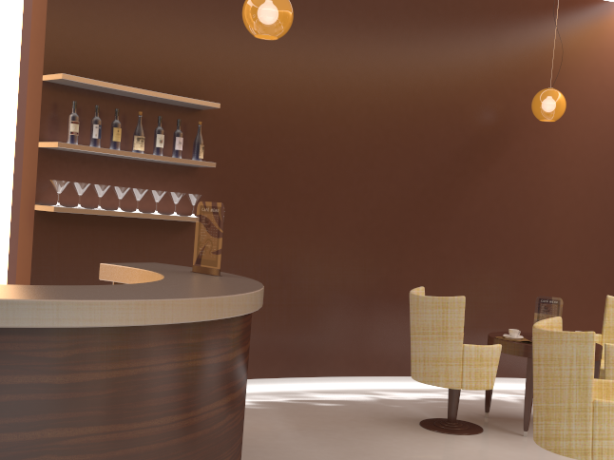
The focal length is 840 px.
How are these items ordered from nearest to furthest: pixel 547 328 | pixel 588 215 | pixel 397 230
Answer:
pixel 547 328 → pixel 397 230 → pixel 588 215

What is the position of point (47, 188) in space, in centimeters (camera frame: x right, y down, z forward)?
(-176, -28, 588)

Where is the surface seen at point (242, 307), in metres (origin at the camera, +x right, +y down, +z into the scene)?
(-0.29, 0.35, 3.83)

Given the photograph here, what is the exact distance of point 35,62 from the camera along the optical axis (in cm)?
589

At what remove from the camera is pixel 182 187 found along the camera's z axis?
6.59m

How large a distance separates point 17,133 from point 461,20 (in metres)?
3.99

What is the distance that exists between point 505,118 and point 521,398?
261cm

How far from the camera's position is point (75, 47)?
5.97m

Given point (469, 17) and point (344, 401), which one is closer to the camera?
point (344, 401)

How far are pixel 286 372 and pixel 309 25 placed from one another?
9.59 feet

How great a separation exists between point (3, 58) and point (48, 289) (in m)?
3.60

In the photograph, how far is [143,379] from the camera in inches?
132

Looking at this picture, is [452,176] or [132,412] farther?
[452,176]

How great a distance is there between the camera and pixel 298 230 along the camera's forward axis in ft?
23.5

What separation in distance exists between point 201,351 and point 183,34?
3.56m

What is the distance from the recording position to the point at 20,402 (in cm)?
305

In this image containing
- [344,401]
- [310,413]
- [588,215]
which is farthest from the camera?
[588,215]

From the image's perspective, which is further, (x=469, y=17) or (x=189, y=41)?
(x=469, y=17)

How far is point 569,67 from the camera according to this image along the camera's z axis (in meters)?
8.02

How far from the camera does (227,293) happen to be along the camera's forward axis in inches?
149

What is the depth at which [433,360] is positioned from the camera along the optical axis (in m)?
5.92

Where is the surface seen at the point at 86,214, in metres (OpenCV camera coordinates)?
(-1.56, -0.11, 6.10)

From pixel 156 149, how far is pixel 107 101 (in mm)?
472
